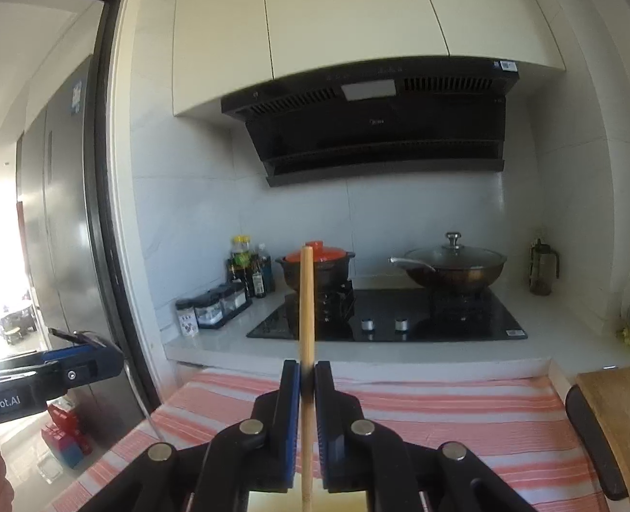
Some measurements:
So how far away from us is the surface at (137, 323) in this picture?
Answer:
The surface at (137, 323) sits about 27.9 inches away.
Of the two, the surface at (84, 304) and the surface at (368, 272), which one is farther back?
Answer:
The surface at (368, 272) is further.
Camera-to-surface at (543, 380) range?
Answer:
Estimated at 18.4 inches.
What's the distance from my viewpoint to the surface at (219, 73)?
Answer:
Its depth is about 31.0 inches.
